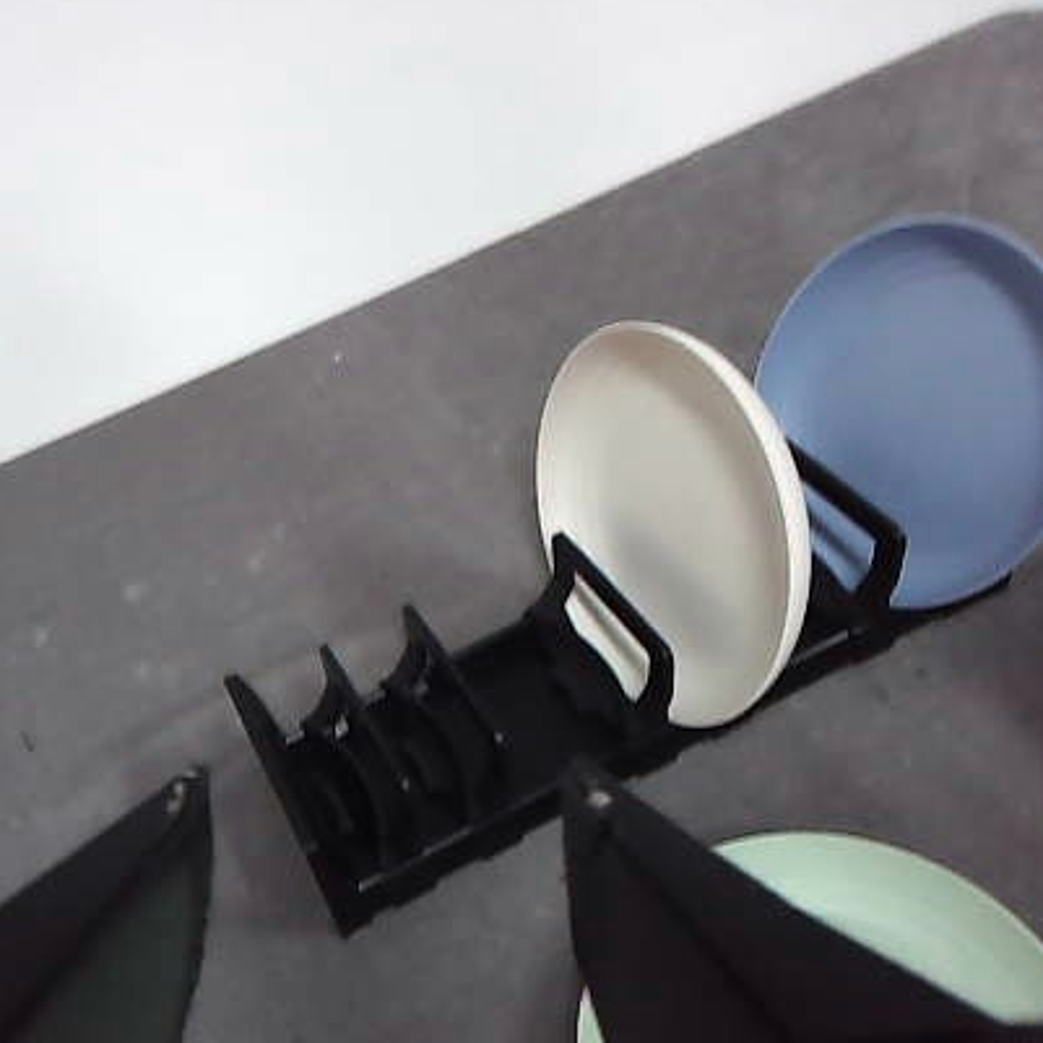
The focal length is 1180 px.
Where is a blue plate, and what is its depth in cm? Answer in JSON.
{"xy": [932, 394], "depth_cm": 61.3}
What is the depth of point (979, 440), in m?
0.592
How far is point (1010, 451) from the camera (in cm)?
57.5
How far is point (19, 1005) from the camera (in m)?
0.082
